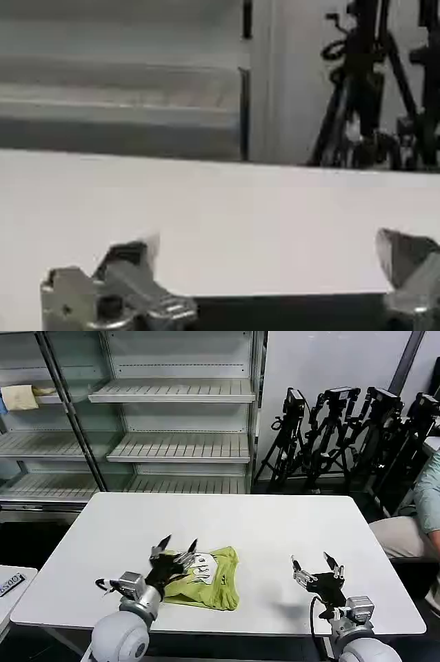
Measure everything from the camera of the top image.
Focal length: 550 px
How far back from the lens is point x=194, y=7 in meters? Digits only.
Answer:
1.43
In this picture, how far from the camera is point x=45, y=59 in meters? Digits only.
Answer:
1.55
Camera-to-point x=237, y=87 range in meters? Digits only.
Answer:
1.31
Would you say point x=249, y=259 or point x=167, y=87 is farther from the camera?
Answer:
point x=167, y=87
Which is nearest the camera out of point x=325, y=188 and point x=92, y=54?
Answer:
point x=325, y=188
